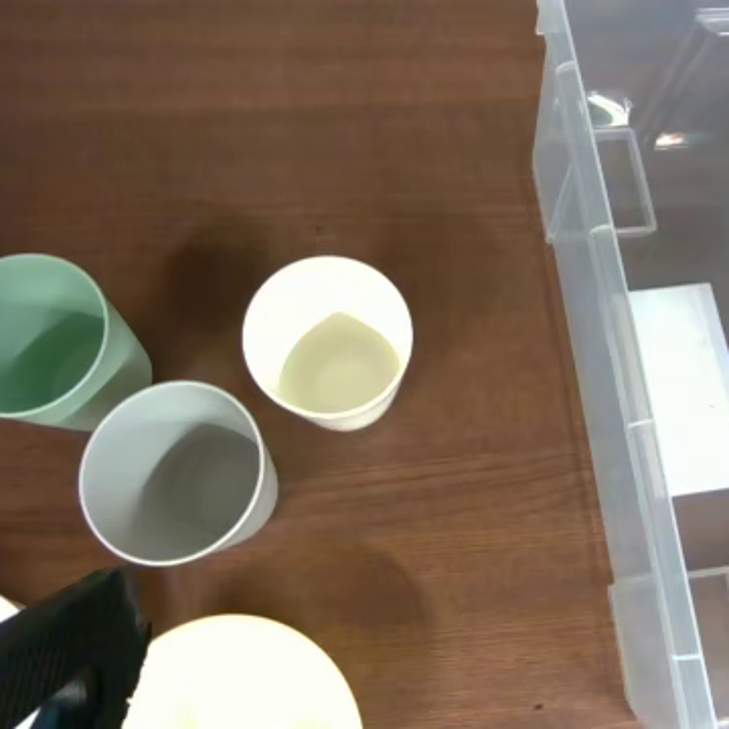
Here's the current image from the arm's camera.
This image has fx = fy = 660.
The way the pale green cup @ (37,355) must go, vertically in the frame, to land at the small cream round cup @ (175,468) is down.
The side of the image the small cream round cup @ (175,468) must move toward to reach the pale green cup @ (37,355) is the left.
